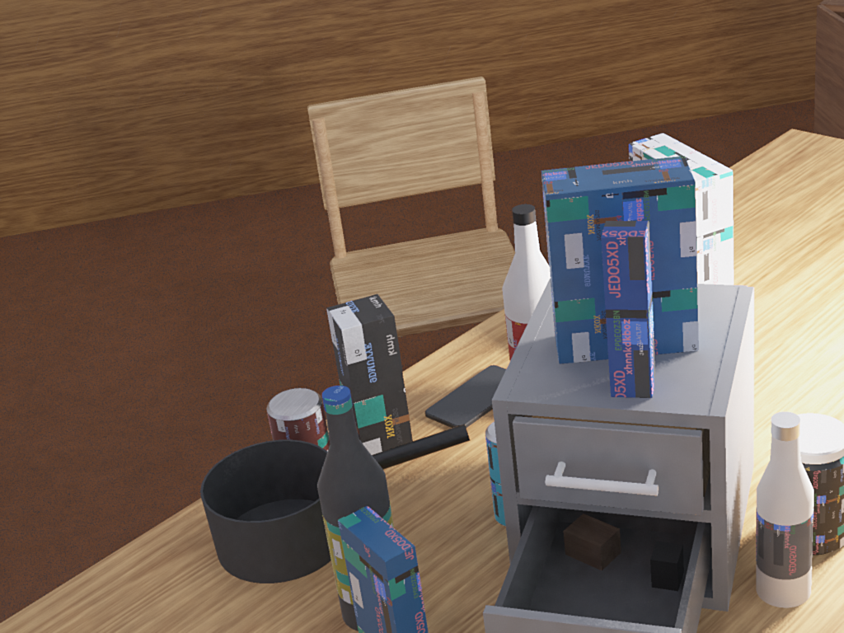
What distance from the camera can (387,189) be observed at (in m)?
3.305

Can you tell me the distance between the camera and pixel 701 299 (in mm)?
1614

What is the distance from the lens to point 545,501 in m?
1.528

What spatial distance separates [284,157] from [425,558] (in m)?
3.367

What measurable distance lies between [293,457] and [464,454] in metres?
0.237

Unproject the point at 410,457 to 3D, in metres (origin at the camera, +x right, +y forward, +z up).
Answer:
(-0.015, 1.683, -0.172)

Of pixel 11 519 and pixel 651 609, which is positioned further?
pixel 11 519

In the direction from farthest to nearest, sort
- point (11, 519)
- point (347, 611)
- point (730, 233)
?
point (11, 519)
point (730, 233)
point (347, 611)

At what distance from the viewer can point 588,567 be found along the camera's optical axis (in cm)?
158.9

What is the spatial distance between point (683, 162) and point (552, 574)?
496 mm

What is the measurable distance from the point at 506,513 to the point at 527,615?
0.186 m

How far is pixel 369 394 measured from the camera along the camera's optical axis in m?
1.800

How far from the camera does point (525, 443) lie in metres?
1.480

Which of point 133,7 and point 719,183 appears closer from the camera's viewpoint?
point 719,183

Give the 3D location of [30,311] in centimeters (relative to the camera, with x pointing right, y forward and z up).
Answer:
(-123.3, 432.8, 1.4)

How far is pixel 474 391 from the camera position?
1968 millimetres

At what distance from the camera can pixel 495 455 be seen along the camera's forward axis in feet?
5.403

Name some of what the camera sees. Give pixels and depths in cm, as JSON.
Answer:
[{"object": "block", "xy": [592, 541], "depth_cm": 157.4}, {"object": "box", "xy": [372, 371], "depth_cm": 178.6}]
